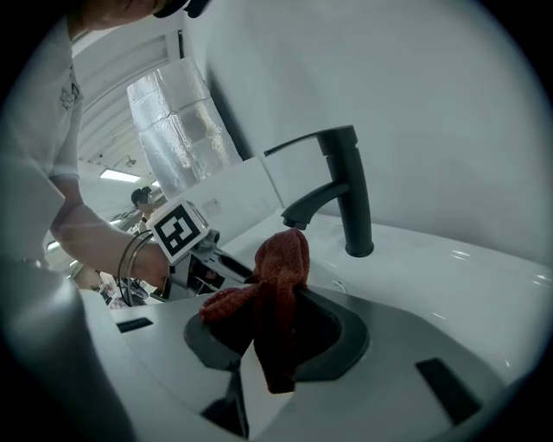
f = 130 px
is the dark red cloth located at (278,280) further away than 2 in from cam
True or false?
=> True.
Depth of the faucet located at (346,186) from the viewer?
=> Around 13.8 cm.
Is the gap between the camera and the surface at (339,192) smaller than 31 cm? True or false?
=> True.
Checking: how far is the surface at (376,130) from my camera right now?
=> Around 14.7 cm.
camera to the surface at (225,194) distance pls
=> Around 46.6 cm.
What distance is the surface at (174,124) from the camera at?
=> Around 38.2 cm.
